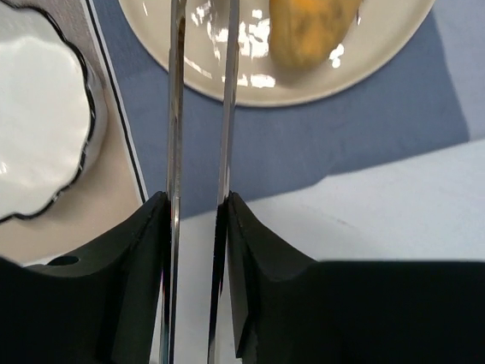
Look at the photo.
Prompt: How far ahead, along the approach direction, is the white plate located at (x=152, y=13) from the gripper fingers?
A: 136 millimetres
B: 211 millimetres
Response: A

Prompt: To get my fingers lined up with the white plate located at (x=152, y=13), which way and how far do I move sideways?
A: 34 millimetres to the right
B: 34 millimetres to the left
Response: B

